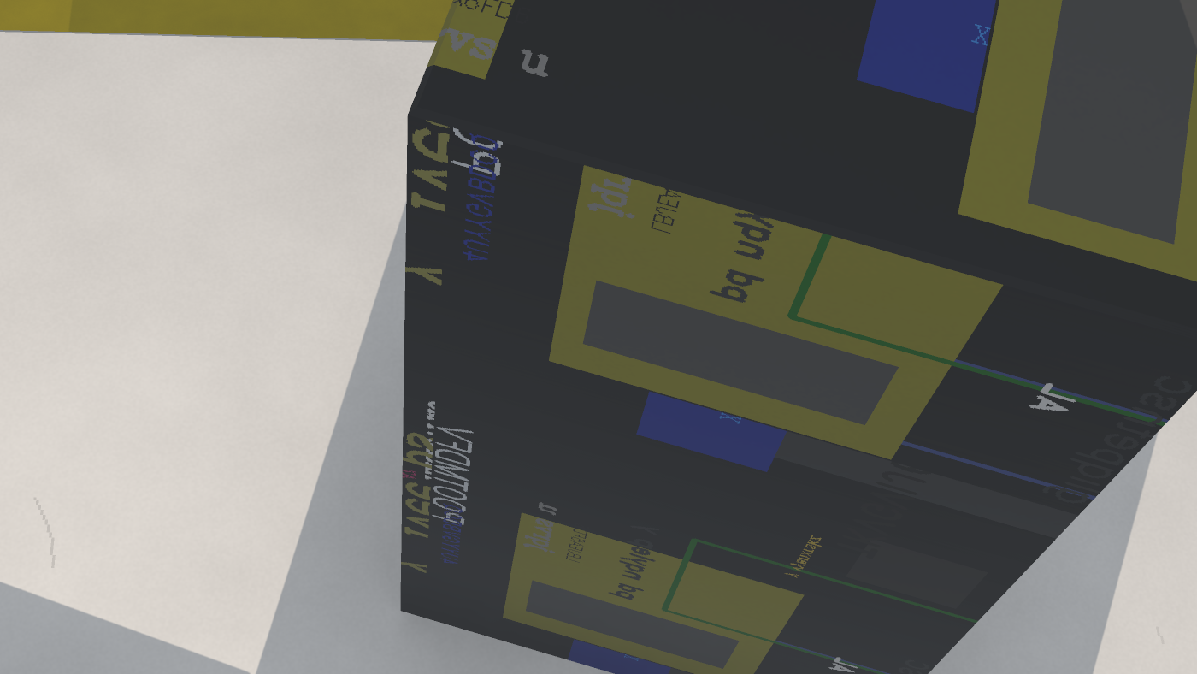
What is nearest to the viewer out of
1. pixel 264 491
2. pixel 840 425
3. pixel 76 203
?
pixel 840 425

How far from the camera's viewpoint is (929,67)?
19.3 centimetres

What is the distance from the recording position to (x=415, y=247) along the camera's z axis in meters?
0.208

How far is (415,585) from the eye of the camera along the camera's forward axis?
314 mm

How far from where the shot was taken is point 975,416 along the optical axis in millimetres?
207

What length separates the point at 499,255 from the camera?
0.670 feet

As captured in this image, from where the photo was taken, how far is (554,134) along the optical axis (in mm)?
184

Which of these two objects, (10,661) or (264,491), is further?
(264,491)

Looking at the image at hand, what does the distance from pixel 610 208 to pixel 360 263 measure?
0.600 feet

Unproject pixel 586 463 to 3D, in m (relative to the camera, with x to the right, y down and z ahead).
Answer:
(-0.002, 0.018, 0.248)

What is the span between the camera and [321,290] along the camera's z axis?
0.360 meters

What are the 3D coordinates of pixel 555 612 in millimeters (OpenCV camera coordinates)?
(-8, 49, 307)

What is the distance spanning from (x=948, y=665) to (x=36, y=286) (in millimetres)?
200

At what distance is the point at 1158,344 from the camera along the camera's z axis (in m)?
0.184

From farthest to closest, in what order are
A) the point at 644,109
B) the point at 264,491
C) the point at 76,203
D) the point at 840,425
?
the point at 76,203, the point at 264,491, the point at 840,425, the point at 644,109

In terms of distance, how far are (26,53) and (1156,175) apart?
0.272m

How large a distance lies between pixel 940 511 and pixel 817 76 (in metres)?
0.070

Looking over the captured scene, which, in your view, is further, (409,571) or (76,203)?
(76,203)

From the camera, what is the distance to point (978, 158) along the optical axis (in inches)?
7.41

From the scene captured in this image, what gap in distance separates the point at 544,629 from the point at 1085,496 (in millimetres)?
127

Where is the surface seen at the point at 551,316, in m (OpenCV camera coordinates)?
(-0.006, -0.003, 0.214)

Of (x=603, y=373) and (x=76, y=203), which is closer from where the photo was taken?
(x=603, y=373)

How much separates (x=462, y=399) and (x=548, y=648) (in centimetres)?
9.9
